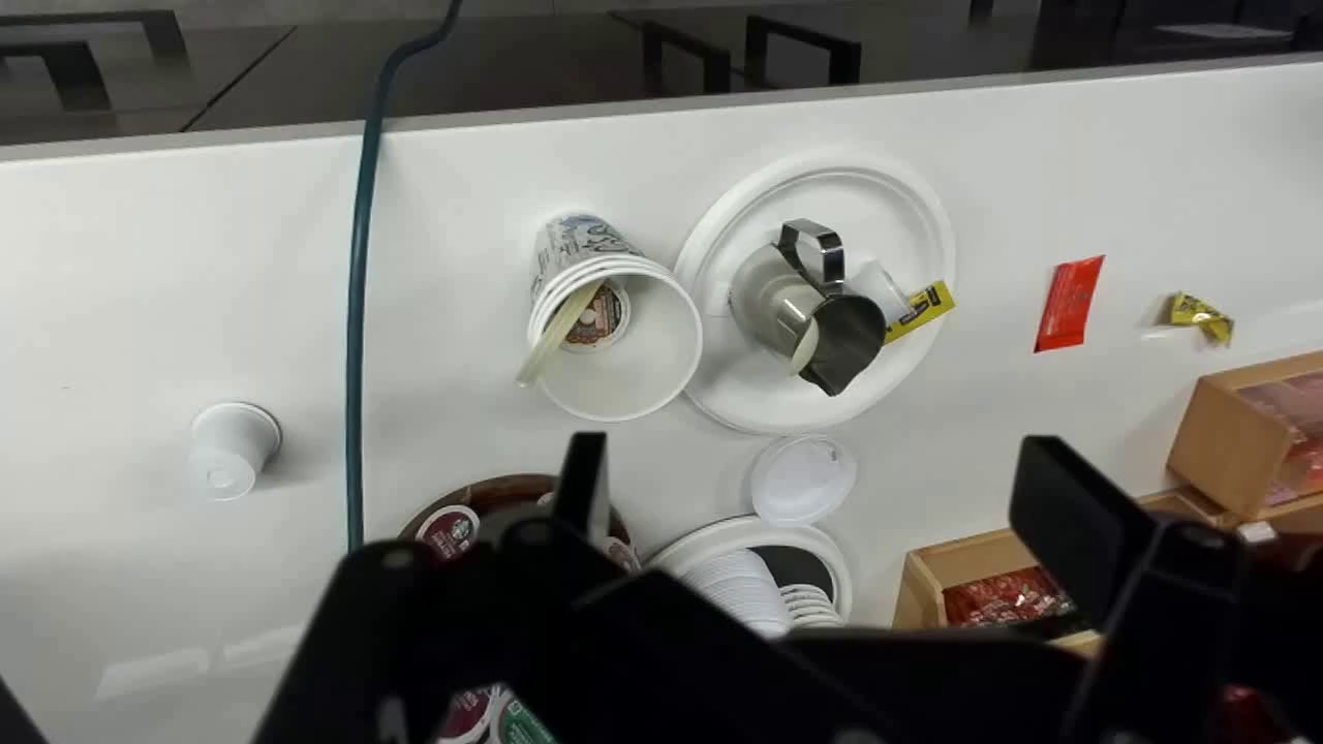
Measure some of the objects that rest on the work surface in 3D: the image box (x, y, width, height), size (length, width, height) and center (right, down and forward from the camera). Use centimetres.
1. white coffee pod: [186, 402, 96, 98], [4.5, 3.9, 4.8], [-26.4, 4.6, 46.8] cm
2. white plastic lid: [748, 435, 110, 91], [9.2, 8.5, 1.8], [11.6, 9.0, 63.8] cm

